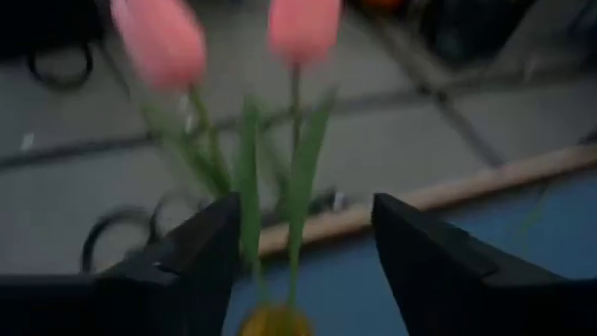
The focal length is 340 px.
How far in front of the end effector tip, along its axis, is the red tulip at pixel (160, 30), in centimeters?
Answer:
4.0 cm
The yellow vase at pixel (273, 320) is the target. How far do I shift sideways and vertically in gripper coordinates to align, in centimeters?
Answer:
Left 1.6 cm, then down 14.0 cm
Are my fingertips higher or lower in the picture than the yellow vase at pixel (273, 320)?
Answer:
Higher
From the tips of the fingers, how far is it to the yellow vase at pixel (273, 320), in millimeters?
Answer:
166 mm
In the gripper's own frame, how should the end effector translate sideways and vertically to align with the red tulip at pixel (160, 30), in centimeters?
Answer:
Left 5.7 cm, then up 5.6 cm
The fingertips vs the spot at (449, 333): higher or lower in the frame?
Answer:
Higher
